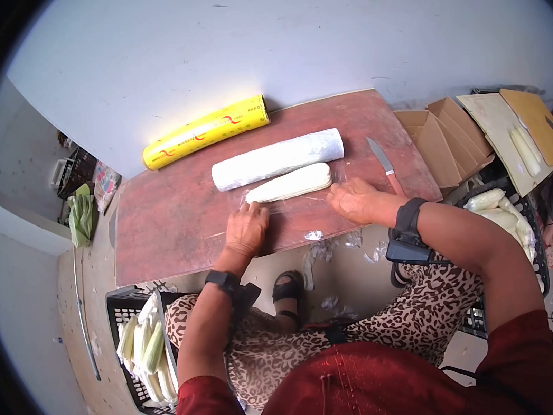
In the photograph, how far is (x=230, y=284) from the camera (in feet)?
1.064

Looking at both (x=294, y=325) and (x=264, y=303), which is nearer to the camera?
(x=294, y=325)

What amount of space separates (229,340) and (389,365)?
262mm

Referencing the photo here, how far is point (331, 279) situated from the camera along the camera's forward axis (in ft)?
2.126

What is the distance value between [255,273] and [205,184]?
1.196 ft

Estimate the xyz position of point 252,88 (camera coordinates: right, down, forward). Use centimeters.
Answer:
(-7.4, -32.3, 51.4)

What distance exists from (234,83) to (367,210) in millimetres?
451

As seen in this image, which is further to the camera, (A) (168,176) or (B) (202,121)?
(A) (168,176)

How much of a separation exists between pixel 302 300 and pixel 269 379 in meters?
0.355

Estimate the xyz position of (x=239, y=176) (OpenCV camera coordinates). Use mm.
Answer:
(-86, -70, 483)

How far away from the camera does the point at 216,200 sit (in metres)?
0.529

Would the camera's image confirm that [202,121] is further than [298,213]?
Yes

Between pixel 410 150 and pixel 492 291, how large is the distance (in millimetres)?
407

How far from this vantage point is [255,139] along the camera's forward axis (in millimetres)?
566

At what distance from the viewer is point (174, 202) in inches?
22.22

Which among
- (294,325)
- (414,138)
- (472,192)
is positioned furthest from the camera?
(414,138)

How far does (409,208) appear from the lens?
25.7cm

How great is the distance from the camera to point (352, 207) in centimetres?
34.7

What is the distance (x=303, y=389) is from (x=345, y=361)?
7.7 centimetres

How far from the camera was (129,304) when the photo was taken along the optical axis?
0.655m

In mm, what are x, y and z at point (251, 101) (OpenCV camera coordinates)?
(-69, -274, 503)

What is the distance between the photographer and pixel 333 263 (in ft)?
2.187

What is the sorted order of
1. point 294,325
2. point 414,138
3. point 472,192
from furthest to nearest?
point 414,138 > point 294,325 > point 472,192
